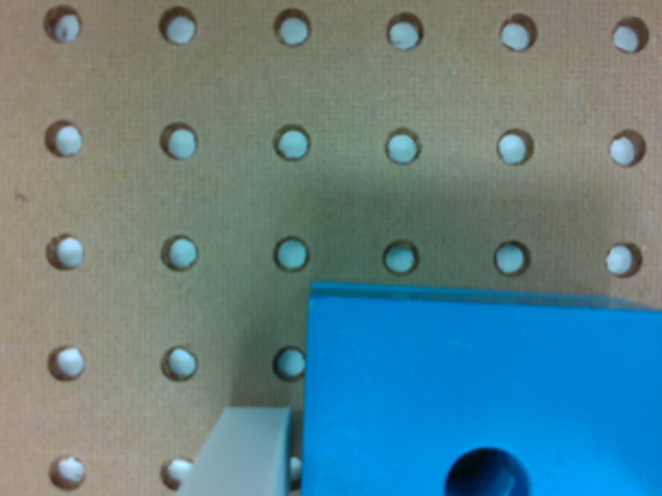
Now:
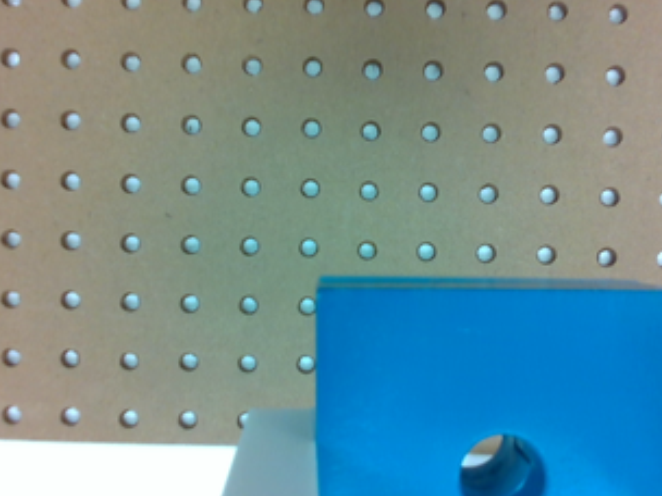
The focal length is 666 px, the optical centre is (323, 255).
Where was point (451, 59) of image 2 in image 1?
out of view
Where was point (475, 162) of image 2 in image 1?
[602, 89]
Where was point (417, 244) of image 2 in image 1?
[492, 246]
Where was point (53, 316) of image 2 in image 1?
out of view
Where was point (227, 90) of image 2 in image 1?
out of view
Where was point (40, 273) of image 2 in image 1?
out of view
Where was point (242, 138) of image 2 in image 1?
[161, 47]
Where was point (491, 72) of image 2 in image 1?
out of view
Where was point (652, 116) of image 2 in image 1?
out of view
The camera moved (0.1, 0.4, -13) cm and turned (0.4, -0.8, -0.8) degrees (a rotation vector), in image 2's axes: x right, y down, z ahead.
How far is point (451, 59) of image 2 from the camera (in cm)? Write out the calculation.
Match in image 1: out of view, so can't triangulate
Depth by eye ~ 27.5 cm
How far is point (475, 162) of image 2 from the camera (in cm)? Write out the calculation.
Match in image 1: (602, 89)
Lens distortion: small
Corrected for the turn = (602, 89) rotated by (-0.4, 0.8, 0.8) degrees = (615, 97)
Parallax in x = 615 - 475 = 140 px
Pixels from centre = 615 - 323 = 292 px
Depth = (focal length * move right - pixels from centre * move ahead) / parallax = (666 * 0.1 - 292 * (-13)) / 140 = (66.6 - (-3796)) / 140 = 3862.6 / 140 = 27.6 cm
